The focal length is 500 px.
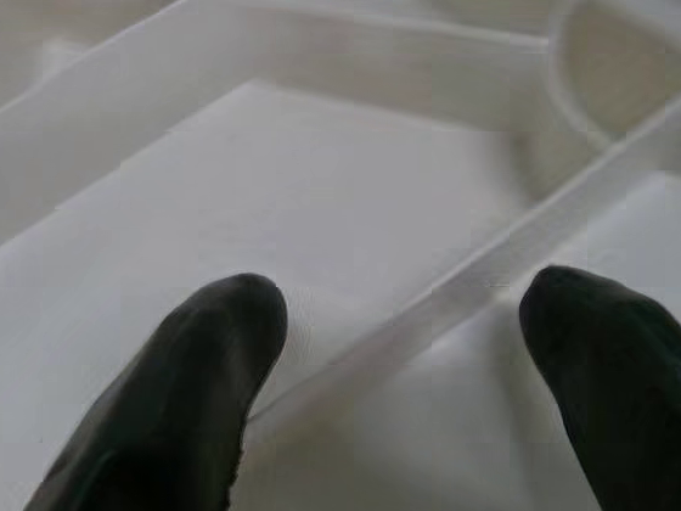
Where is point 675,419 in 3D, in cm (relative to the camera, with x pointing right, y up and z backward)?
(4.1, -2.0, -5.8)

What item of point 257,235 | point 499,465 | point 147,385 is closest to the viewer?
point 147,385

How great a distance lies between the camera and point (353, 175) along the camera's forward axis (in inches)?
5.80

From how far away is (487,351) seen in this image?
107mm

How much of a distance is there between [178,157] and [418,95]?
0.08m

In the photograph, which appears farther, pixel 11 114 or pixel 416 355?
pixel 11 114

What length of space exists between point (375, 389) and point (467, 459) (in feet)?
0.08

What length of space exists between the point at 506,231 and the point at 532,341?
27 millimetres

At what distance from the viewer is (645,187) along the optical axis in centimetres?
10.7

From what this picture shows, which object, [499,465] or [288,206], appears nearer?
[499,465]

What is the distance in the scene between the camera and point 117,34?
153mm

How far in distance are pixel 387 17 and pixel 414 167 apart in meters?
0.04

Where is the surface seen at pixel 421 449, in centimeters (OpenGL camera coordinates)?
(1.7, -4.1, -10.2)

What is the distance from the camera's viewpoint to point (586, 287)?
0.272ft

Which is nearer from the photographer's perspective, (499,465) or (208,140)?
(499,465)

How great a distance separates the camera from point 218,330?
0.07 meters

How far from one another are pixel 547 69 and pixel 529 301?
0.05m

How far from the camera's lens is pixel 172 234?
0.15 m

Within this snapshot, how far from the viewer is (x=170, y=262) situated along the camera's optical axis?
143mm

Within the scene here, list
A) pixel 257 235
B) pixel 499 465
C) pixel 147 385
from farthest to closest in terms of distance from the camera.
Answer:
1. pixel 257 235
2. pixel 499 465
3. pixel 147 385

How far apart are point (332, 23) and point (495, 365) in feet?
0.34

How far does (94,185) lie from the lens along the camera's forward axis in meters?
0.16

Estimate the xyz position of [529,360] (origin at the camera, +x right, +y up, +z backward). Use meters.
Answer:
(0.041, -0.023, -0.104)
